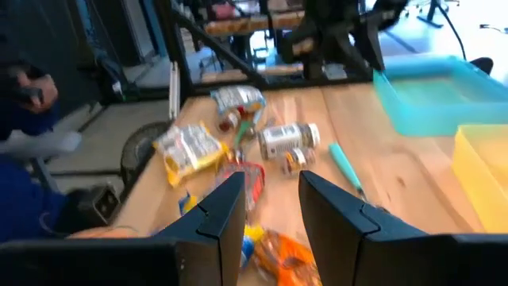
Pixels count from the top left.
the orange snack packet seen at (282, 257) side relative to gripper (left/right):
Right.
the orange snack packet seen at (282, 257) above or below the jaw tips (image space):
Below.
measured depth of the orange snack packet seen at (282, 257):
295 mm.
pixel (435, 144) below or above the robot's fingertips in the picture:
Above.
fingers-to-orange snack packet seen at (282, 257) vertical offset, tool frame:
Down by 171 mm.
